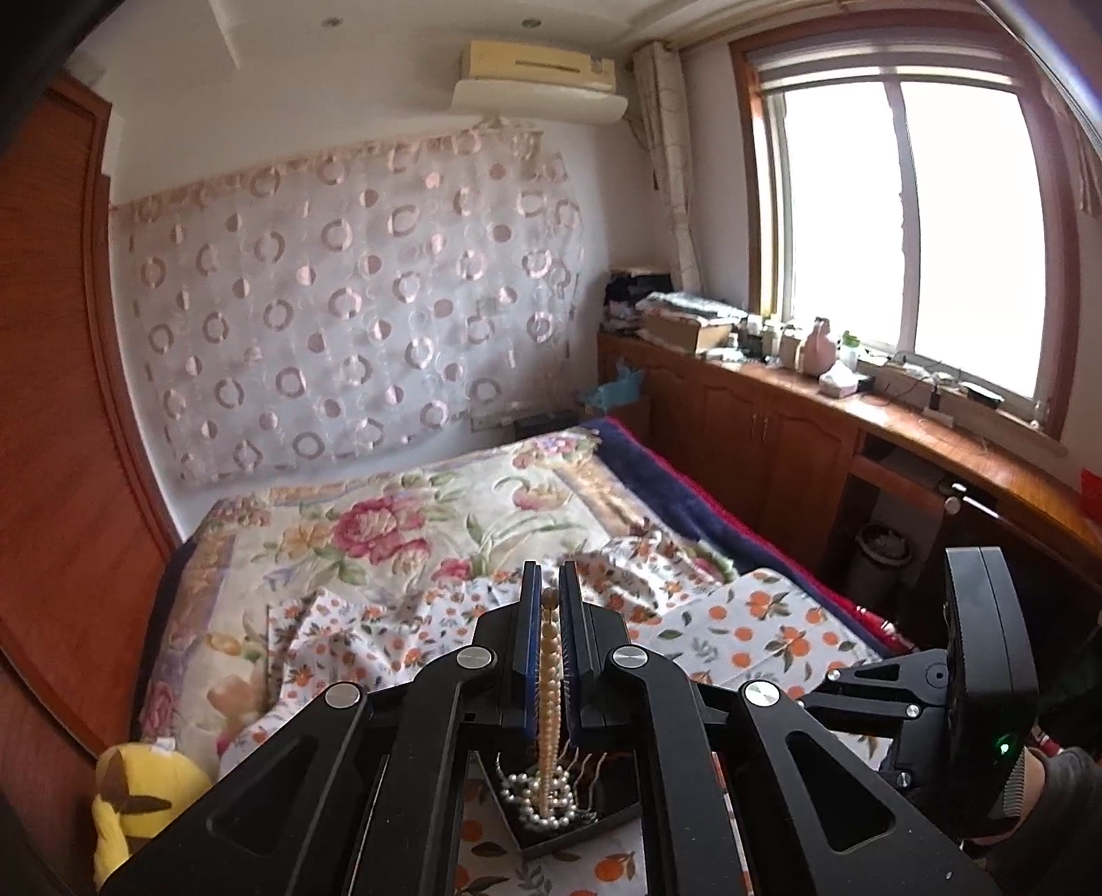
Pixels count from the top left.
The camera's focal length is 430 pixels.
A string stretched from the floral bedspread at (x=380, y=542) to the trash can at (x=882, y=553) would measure 1.68 meters.
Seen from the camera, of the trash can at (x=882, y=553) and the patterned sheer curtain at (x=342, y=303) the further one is the patterned sheer curtain.
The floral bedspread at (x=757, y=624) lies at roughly 0.41 meters from the camera.
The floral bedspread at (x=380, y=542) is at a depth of 1.01 meters.
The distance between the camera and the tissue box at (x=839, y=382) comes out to 1.17 meters.
